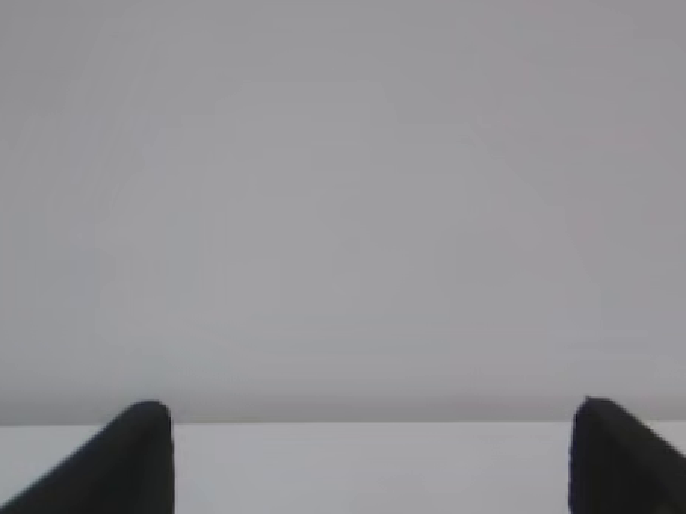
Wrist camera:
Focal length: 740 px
Q1. The spot at (x=414, y=416) and the spot at (x=519, y=147): which one is nearer to the camera?
A1. The spot at (x=519, y=147).

Q2. So how far away from us is the spot at (x=129, y=275) in this picture, in centimeters?
A2. 38 centimetres.

Q3. How far is the spot at (x=587, y=97) from me, looking through this camera, in centimeters?
A3. 38 centimetres.

Q4. How far off is the spot at (x=481, y=458) from whoever took this picture, in centimeters?
A4. 43 centimetres.

Q5. Can you estimate how far the spot at (x=587, y=97) is from the spot at (x=481, y=458), in centimeters?
A5. 21 centimetres.

Q6. Q: distance between the spot at (x=614, y=86) and the spot at (x=414, y=416), in centimeters?
A6. 23 centimetres.

Q7. Estimate the camera's range to the spot at (x=614, y=86). (in centimeters)
A7. 38 centimetres.

